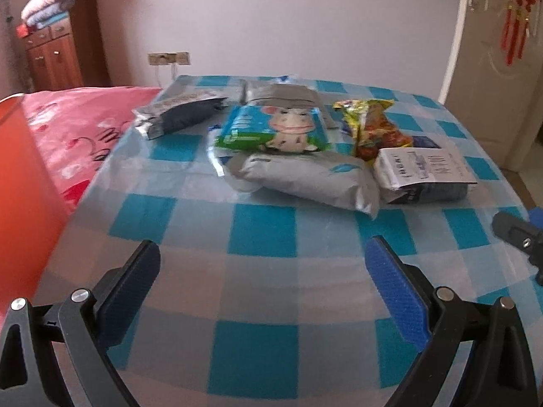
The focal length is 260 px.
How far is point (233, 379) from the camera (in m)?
0.120
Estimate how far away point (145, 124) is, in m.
0.305
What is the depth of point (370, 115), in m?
0.280
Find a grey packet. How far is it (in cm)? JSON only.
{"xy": [331, 177], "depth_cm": 21.4}
